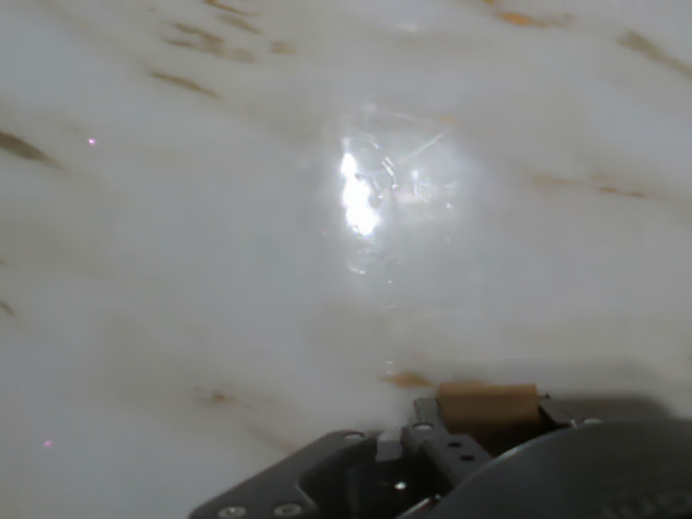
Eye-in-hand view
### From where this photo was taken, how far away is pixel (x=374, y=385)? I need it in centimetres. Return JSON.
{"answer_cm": 24.9}

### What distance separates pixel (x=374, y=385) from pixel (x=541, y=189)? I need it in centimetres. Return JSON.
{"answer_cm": 9.9}

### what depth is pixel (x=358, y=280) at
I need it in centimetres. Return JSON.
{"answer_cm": 25.2}

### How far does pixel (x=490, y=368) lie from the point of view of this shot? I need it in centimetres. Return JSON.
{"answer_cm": 24.5}

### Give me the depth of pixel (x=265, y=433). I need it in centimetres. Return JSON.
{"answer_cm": 25.2}

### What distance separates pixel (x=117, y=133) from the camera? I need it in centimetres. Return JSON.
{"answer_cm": 26.5}

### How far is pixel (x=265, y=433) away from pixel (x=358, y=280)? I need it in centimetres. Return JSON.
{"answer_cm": 6.9}

